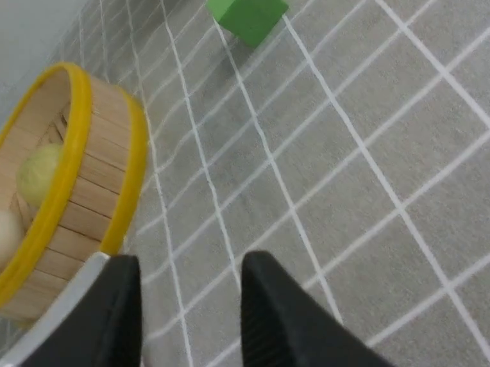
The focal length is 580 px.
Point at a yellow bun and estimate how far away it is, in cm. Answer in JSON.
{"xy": [34, 177], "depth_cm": 47.7}
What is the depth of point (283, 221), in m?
0.301
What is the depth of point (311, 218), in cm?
28.5
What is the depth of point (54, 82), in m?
0.558
